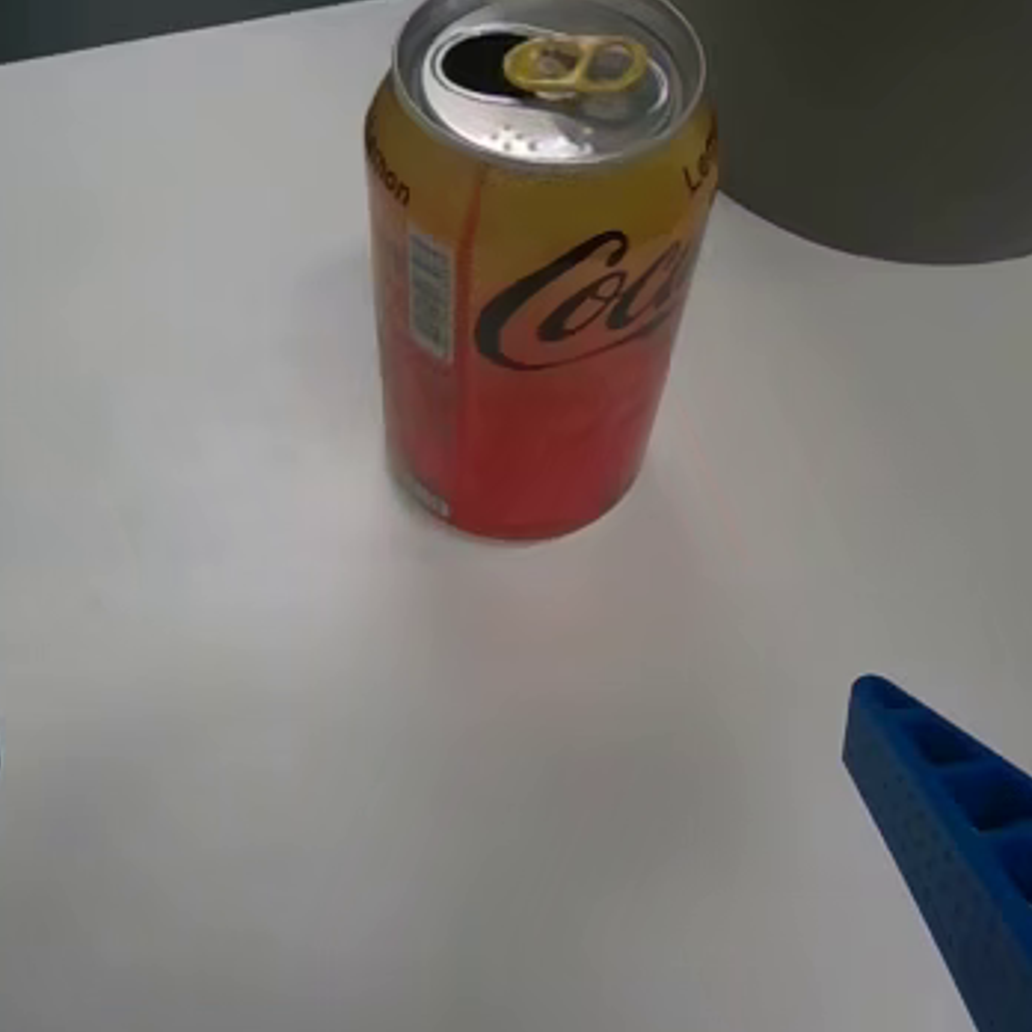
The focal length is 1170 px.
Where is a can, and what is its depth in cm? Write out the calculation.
Pixel: (538, 289)
Edges: (374, 265), (699, 241)
Apparent size = √((699 − 374)² + (265 − 241)²) = 326 px
True size ≈ 6.1 cm
Distance = focal length × true size / apparent size = 1170 × 6.1 / 326 = 21.9 cm
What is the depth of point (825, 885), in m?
0.238
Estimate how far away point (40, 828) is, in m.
0.243
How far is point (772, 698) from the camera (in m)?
0.261
